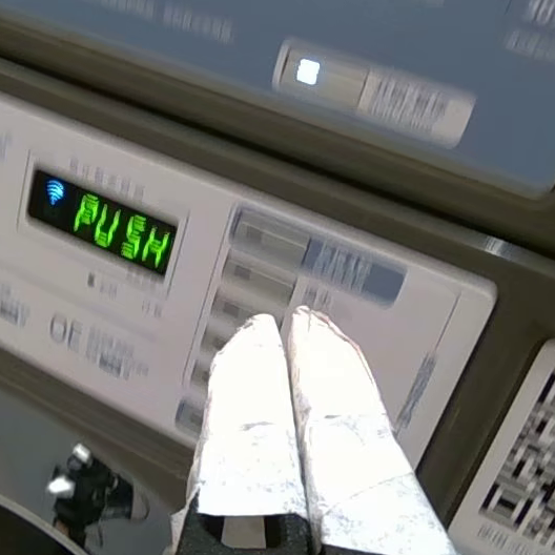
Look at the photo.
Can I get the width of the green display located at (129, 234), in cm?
I'd say 2.1 centimeters.
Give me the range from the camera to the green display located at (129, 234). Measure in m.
Around 0.275 meters.
